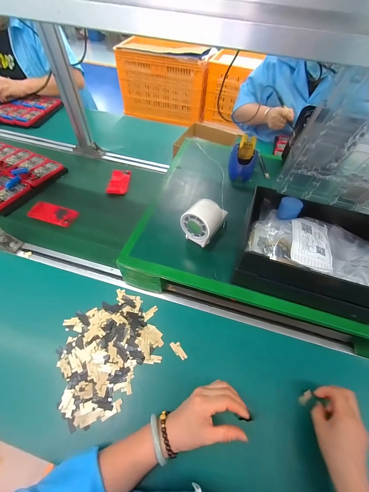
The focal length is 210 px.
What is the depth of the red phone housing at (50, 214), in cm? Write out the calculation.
Opposite edges: (31, 208), (75, 220)
True span: about 13.4 cm
Span in pixels = sqrt((75 - 31)^2 + (220 - 208)^2) = 46 px
Distance from the camera = focal length * true span / span in pixels = 210 * 13.4 / 46 = 61.2 cm
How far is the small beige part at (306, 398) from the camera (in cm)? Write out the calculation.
Opposite edges: (299, 403), (312, 391)
True span: about 3.1 cm
Span in pixels = sqrt((312 - 299)^2 + (403 - 391)^2) = 18 px
Distance from the camera = focal length * true span / span in pixels = 210 * 3.1 / 18 = 36.2 cm
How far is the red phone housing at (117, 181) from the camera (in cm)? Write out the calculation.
Opposite edges: (118, 170), (118, 195)
True span: about 8.5 cm
Span in pixels = 195 - 170 = 25 px
Distance from the camera = focal length * true span / span in pixels = 210 * 8.5 / 25 = 71.4 cm
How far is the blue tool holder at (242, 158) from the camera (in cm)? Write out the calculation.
Opposite edges: (247, 135), (237, 183)
True span: about 13.1 cm
Span in pixels = sqrt((247 - 237)^2 + (183 - 135)^2) = 49 px
Distance from the camera = focal length * true span / span in pixels = 210 * 13.1 / 49 = 56.1 cm
